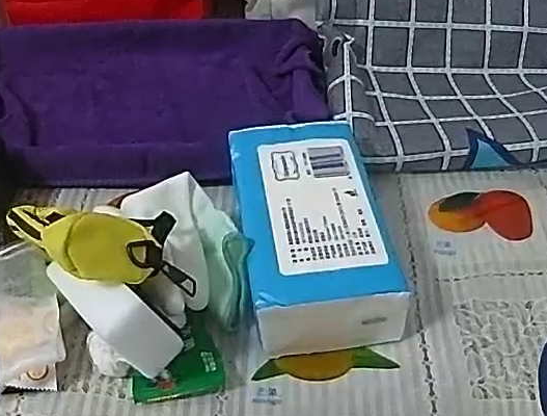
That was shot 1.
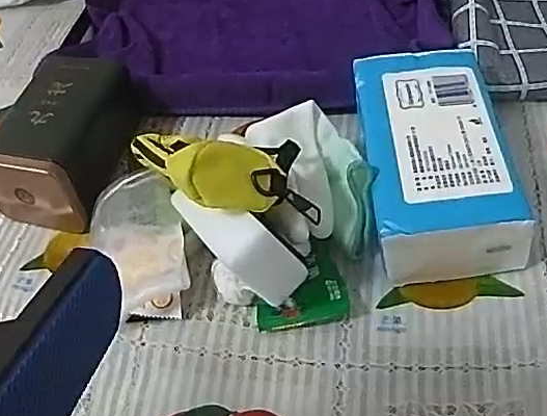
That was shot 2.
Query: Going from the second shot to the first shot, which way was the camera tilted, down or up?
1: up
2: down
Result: 1
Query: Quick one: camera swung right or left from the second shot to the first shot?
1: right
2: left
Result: 1
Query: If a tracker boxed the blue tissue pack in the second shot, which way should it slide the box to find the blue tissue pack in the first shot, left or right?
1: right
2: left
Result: 2
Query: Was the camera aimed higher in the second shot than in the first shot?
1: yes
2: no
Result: 2
